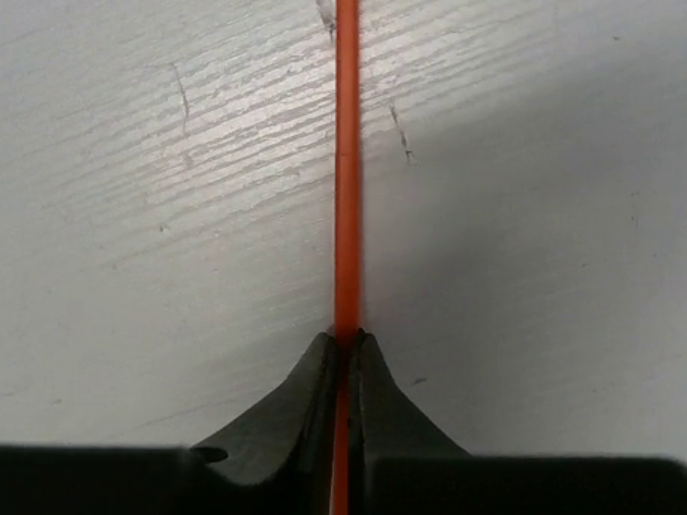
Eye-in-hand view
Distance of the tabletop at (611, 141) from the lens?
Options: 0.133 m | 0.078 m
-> 0.133 m
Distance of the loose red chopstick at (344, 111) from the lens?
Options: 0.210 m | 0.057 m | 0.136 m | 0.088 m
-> 0.136 m
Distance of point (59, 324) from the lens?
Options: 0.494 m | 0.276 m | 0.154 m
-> 0.154 m
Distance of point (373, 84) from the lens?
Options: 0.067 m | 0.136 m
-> 0.136 m
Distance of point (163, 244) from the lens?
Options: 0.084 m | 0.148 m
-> 0.148 m
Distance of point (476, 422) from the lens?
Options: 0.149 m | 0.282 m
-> 0.149 m
